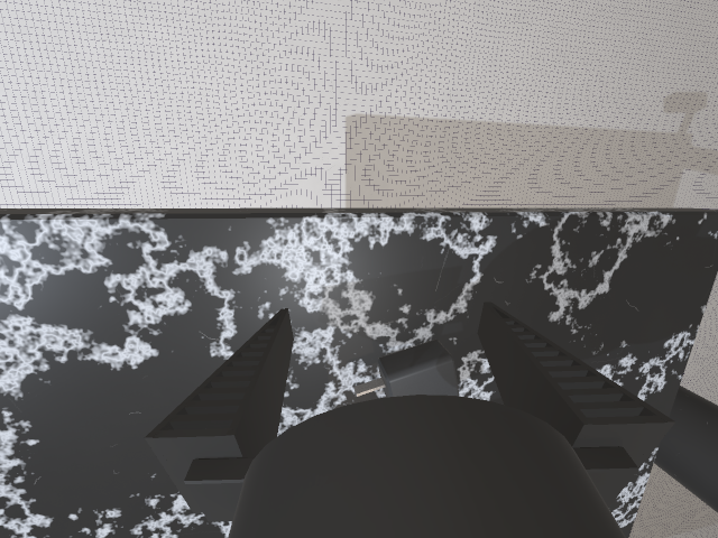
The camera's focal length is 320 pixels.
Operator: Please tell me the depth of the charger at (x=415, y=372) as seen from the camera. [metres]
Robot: I'd say 0.155 m.
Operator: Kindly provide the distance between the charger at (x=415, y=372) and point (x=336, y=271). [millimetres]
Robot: Around 63 mm, point to point.
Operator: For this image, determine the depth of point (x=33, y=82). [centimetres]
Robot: Point (x=33, y=82) sits about 83.0 cm away.
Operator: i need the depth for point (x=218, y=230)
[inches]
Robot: 5.4 in, roughly.
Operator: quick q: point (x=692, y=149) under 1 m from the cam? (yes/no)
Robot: no
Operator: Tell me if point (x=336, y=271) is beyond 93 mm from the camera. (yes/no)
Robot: yes
